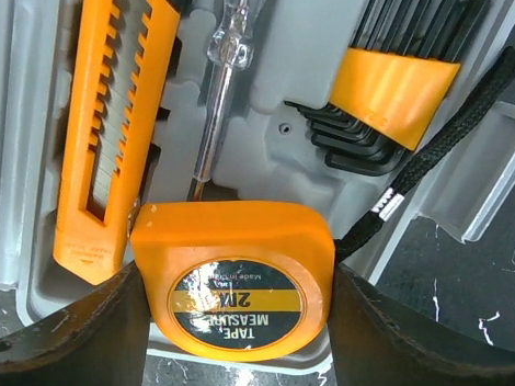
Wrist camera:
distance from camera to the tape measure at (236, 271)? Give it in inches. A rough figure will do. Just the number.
5

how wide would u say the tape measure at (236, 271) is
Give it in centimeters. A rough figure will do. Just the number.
6

